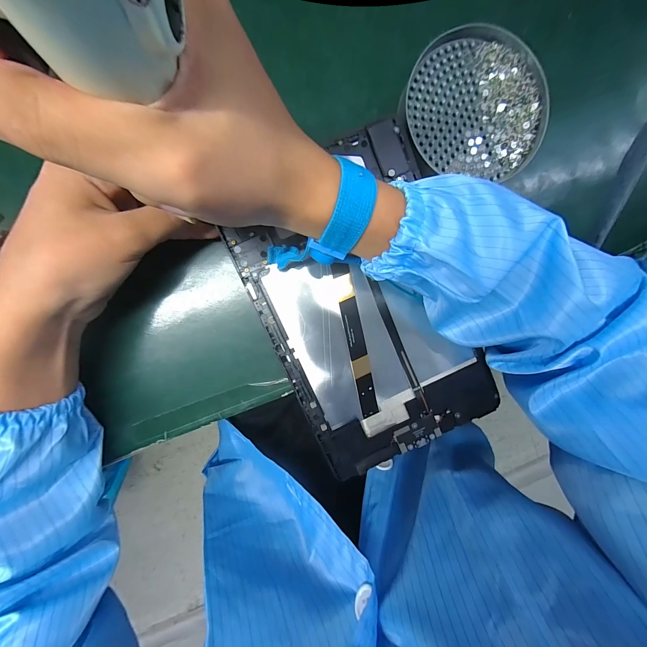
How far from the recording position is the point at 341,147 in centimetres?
20.1

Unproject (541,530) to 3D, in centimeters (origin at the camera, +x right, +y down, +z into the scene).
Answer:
(13.3, 12.6, 17.1)

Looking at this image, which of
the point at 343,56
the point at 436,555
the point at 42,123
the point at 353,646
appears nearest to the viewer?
the point at 42,123

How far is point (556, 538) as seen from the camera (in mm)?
164

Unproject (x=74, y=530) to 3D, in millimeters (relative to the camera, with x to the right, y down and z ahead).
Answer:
(-173, 144, 195)

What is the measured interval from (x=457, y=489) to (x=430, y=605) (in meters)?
0.07

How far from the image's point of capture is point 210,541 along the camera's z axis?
0.834 feet

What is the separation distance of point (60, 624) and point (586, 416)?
1.187ft

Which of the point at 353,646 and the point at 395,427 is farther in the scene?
the point at 395,427

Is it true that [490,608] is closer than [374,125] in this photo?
Yes

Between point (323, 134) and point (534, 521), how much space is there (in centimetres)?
30.7

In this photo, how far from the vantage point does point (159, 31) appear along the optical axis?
0.06 metres

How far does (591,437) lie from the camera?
0.16m

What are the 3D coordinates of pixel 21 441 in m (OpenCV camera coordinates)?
(-0.180, 0.070, 0.167)

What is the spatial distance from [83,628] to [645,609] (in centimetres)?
33.4

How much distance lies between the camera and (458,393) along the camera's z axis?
0.23 metres

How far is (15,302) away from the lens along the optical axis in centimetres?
14.5

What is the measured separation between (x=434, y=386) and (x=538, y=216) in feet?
0.45

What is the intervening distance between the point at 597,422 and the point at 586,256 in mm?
95

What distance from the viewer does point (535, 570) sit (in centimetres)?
16.1

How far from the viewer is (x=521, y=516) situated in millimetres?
182

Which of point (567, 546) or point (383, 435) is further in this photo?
point (383, 435)

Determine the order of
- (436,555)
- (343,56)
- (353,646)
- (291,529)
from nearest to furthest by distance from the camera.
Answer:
(353,646), (436,555), (343,56), (291,529)
